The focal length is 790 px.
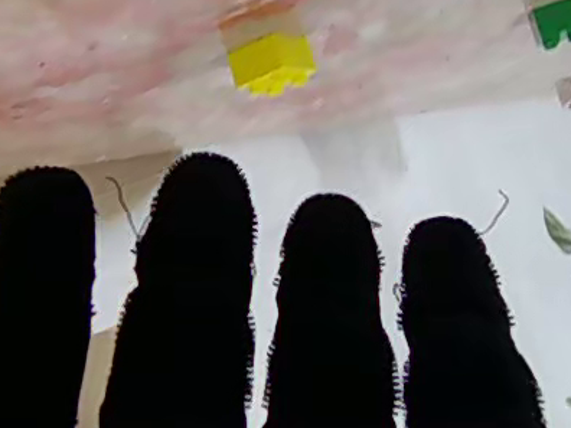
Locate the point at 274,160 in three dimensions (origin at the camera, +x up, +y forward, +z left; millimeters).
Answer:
(50, 714, 9)

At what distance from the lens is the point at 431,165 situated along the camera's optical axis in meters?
0.821

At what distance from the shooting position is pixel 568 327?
879 mm

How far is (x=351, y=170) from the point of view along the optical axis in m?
0.759

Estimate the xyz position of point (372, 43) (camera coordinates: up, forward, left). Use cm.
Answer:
(10.1, 45.8, -5.2)

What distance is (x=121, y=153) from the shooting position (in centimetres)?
59.7

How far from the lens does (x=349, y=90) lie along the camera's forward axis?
574 mm

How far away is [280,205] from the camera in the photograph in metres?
0.710

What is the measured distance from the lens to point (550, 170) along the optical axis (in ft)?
3.031

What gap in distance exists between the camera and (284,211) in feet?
2.343

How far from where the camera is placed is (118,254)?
606mm

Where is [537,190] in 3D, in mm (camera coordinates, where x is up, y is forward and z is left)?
(28, 904, -294)
